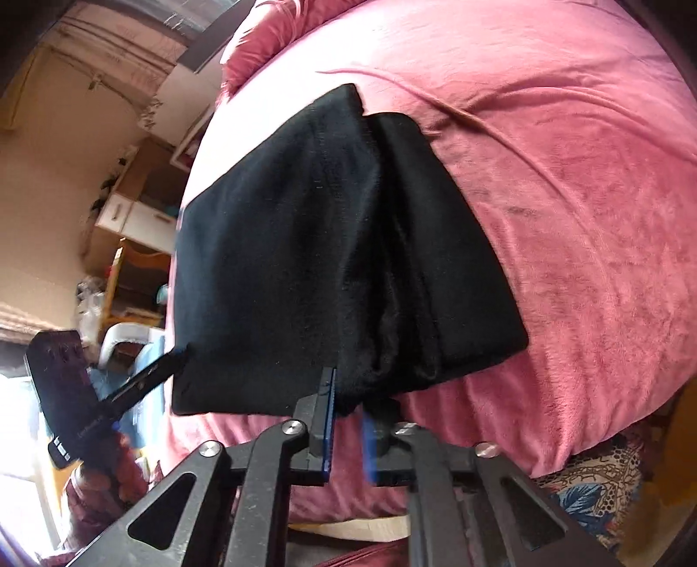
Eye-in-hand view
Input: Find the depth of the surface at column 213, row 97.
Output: 134 cm, roughly.
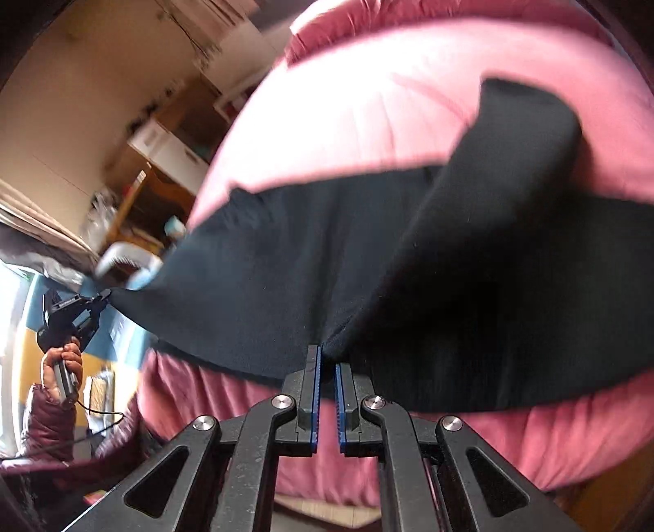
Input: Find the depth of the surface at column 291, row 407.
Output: 7 cm, roughly.
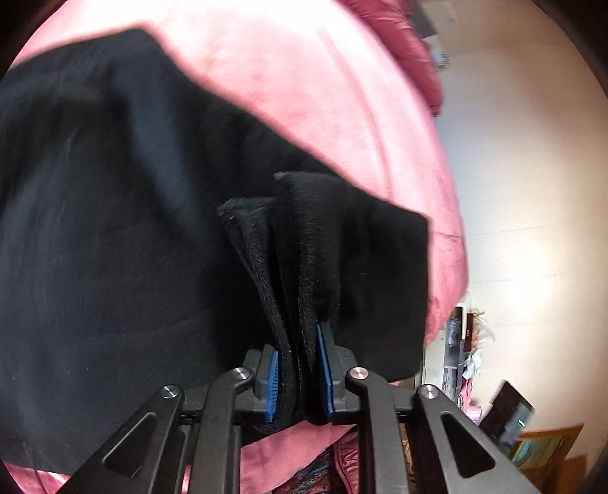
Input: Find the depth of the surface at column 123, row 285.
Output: 9 cm, roughly.
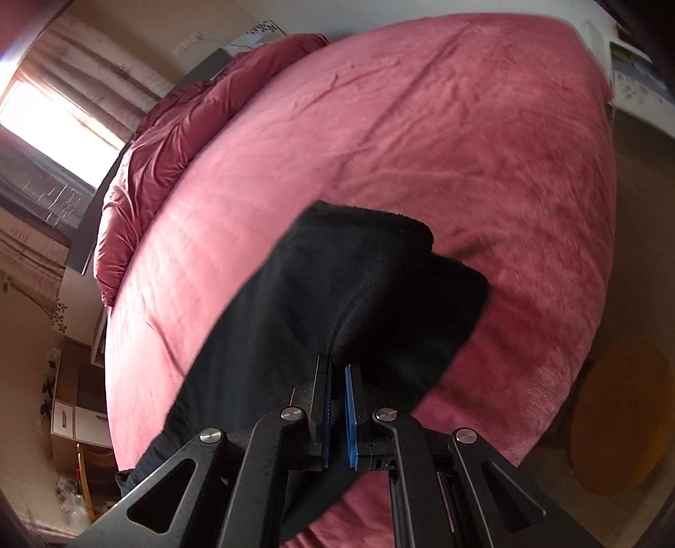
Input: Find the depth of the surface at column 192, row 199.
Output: 48 cm, roughly.
